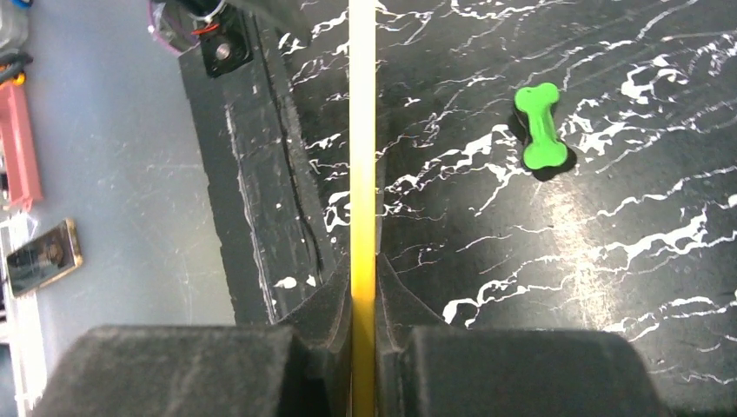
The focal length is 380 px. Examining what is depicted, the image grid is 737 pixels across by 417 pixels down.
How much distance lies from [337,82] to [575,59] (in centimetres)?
23.9

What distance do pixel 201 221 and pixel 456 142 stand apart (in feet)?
1.097

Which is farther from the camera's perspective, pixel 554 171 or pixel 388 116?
pixel 388 116

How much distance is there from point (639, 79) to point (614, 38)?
0.043 meters

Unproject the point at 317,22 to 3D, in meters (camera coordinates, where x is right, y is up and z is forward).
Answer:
(-0.060, 0.222, 0.437)

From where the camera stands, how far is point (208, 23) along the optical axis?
0.486 m

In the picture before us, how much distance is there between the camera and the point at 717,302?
0.971ft

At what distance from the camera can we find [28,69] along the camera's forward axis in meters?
0.634

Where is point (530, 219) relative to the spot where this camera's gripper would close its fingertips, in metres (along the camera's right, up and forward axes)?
(0.157, 0.011, 0.198)

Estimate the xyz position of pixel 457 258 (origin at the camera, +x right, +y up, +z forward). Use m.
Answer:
(0.087, -0.045, 0.370)

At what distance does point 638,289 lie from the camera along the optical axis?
315 millimetres

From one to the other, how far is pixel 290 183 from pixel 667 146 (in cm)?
36.7

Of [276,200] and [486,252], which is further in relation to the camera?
[276,200]

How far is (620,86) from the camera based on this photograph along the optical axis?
0.325 meters

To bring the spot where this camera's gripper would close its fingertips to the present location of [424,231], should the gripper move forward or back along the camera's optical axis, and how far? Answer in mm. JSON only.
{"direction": "forward", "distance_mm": 233}

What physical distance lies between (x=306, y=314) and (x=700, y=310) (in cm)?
35.7

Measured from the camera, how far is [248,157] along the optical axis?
0.465 m

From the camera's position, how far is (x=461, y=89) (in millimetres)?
375

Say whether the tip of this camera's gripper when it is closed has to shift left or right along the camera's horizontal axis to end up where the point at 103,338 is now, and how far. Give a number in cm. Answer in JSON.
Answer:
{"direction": "left", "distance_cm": 1.6}

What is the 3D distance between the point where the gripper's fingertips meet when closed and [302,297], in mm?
301

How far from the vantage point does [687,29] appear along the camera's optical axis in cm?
31.0

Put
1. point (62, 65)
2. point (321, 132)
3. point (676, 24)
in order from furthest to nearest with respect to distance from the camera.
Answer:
1. point (62, 65)
2. point (321, 132)
3. point (676, 24)

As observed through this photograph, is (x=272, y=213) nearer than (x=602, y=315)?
No

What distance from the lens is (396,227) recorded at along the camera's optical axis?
15.48 inches

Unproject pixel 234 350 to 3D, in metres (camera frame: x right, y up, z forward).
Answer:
(-0.012, -0.012, 0.033)

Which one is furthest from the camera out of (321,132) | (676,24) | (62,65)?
(62,65)

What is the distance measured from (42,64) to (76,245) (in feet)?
1.045
